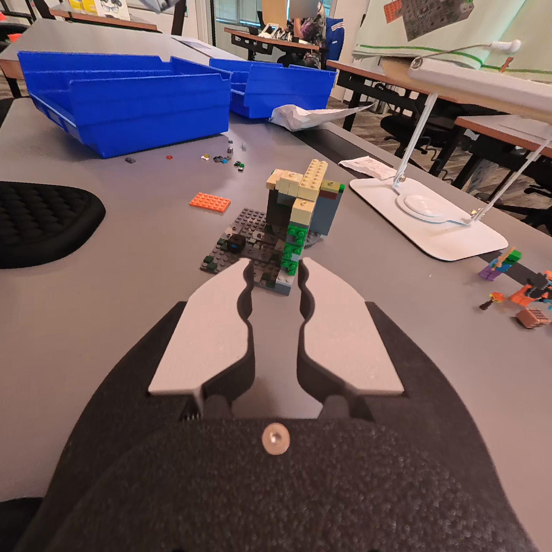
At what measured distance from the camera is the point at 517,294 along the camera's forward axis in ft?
0.86

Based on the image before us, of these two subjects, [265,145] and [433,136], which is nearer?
[265,145]

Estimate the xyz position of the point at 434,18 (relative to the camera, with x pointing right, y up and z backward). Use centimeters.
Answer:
(19.0, 30.9, -27.8)

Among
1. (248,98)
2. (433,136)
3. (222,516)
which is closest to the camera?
(222,516)

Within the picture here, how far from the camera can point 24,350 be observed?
168 millimetres

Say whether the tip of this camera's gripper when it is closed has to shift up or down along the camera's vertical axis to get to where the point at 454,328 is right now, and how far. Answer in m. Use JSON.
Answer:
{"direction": "down", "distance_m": 0.061}

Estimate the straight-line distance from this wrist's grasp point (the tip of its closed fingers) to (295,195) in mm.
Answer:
77

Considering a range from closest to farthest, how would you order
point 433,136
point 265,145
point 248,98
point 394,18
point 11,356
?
point 11,356 → point 394,18 → point 265,145 → point 248,98 → point 433,136

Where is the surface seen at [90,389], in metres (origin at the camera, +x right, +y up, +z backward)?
(-0.126, -0.077, -0.157)

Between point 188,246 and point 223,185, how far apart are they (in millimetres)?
156

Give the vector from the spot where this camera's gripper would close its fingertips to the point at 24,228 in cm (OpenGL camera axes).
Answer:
(-24.3, 3.7, -7.9)

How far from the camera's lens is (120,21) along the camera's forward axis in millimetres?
1916

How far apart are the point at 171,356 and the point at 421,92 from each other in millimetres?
2031

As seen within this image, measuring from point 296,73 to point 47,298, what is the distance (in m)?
0.69

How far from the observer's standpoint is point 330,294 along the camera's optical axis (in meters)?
0.10

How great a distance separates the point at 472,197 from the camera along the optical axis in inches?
17.99

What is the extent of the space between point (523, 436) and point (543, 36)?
37.1 cm

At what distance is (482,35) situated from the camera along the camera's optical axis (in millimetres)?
252

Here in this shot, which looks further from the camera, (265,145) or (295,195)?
(265,145)

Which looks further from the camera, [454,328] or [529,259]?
[529,259]

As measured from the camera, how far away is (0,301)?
19.1cm

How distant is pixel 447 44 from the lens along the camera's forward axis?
0.27m

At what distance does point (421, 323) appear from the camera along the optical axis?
0.23 meters

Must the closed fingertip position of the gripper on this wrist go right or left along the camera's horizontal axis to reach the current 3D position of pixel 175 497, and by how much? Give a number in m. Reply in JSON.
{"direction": "left", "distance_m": 0.018}

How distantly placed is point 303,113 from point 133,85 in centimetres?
31.0

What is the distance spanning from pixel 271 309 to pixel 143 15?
7.70m

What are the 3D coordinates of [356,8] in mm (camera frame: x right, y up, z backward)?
(1330, 4440, -3848)
